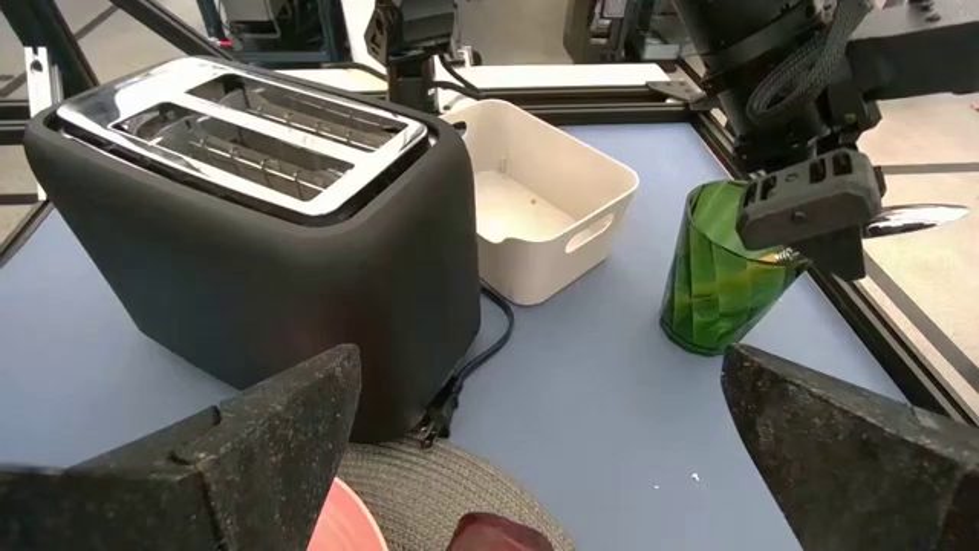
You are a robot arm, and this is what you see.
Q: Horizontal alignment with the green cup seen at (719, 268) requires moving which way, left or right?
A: Right for the green cup seen at (719, 268).
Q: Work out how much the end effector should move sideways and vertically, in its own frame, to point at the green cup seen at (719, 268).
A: You'd move 14 cm to the right and 5 cm down.
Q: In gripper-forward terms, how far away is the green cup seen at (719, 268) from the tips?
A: The green cup seen at (719, 268): 21 cm.
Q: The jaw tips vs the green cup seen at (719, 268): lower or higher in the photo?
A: In the photo, the jaw tips appear lower than the green cup seen at (719, 268).
